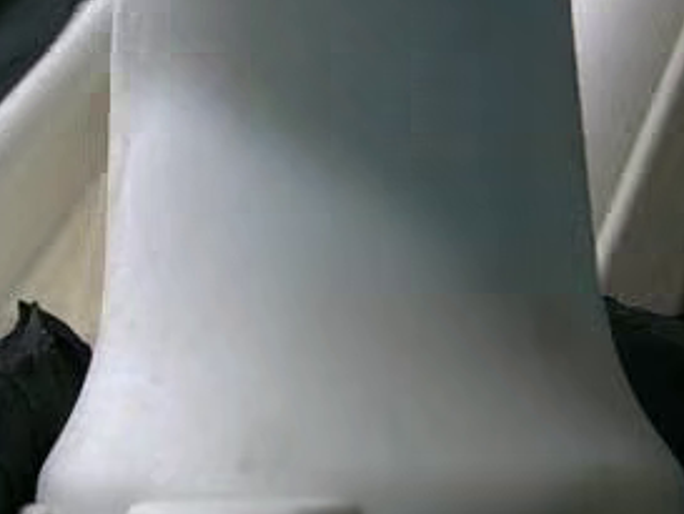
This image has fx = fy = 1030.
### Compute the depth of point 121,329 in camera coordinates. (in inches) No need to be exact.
3

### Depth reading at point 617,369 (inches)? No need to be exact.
3

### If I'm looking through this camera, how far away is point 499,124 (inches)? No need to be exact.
3

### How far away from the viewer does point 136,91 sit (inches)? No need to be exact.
3

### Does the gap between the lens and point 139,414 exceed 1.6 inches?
Yes

